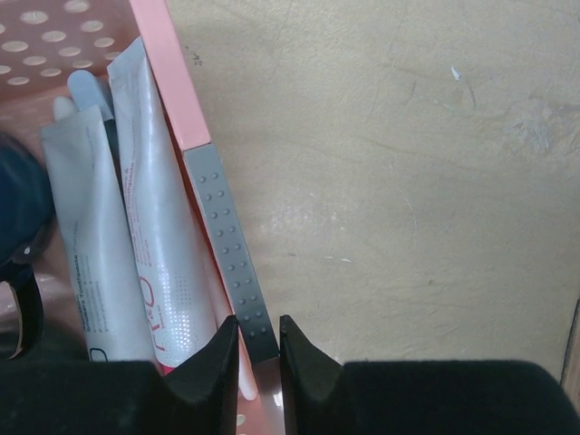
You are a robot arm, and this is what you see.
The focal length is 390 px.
**Question:** Tell me how far into the scene the point at (69, 294) sits, measured from the camera.
**Answer:** 20.1 centimeters

**Question:** What depth would a depth sensor at the camera report for the point at (507, 155)?
**Answer:** 24.2 centimeters

**Question:** the depth at the point at (353, 231)?
**Answer:** 23.0 centimeters

**Question:** Camera distance of the point at (575, 174)?
**Answer:** 25.1 centimeters

**Question:** Give the depth of the point at (219, 141) relative to the camera.
**Answer:** 21.2 centimeters

**Question:** Could you estimate how far the point at (3, 116) is from the camera?
**Answer:** 19.0 centimeters

**Question:** The point at (135, 322): more than 9.2 centimeters from the lens or not?
**Answer:** yes

**Question:** Estimate the true distance between the point at (219, 141) and the point at (353, 231).
**Answer:** 9.1 centimeters

